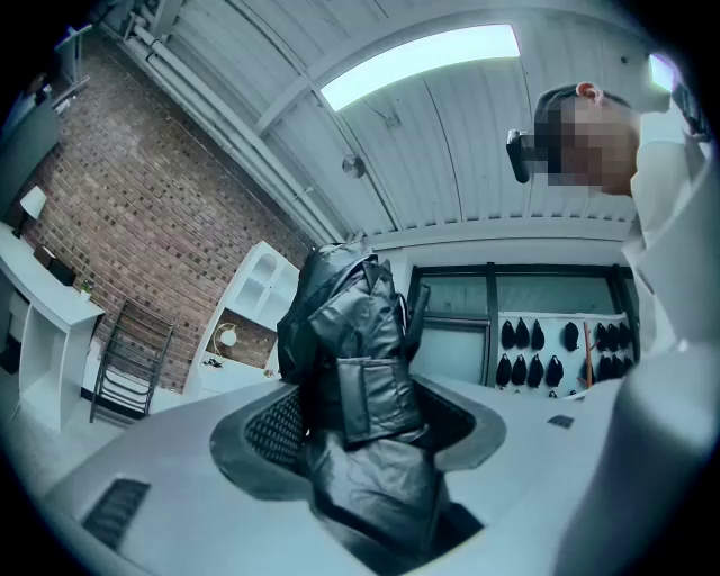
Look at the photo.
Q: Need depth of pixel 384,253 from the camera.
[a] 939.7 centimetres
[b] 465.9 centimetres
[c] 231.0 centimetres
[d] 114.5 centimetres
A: [c]
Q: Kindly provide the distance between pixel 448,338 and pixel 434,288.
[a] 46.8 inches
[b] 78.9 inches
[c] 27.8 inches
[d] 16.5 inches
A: [c]
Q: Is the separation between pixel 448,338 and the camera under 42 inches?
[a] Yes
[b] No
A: [b]
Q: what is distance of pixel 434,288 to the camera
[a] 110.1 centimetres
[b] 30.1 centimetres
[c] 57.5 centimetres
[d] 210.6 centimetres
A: [d]
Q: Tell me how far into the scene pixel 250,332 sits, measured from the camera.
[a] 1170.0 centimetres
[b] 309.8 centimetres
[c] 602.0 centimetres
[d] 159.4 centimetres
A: [d]
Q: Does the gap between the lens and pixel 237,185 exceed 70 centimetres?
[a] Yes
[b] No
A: [a]
